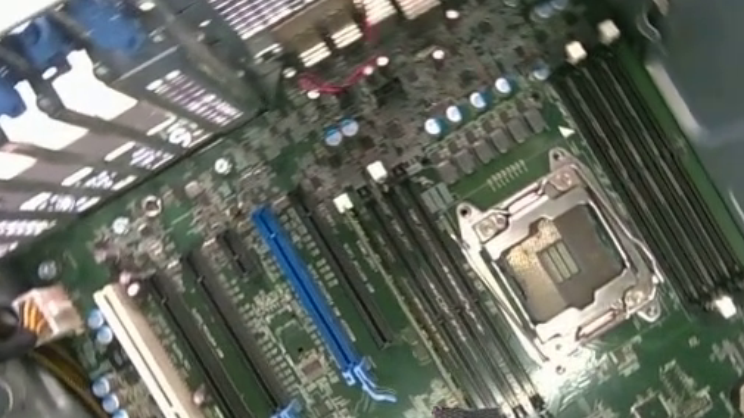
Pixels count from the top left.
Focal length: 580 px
Is the width of the processor socket above 5 cm? Return a boolean.
=> true
Estimate, in the real 3D scene, the distance from the motherboard @ (489, 224) to the processor socket @ (554, 250). (Unit: centimetres)
=> 3.7 cm
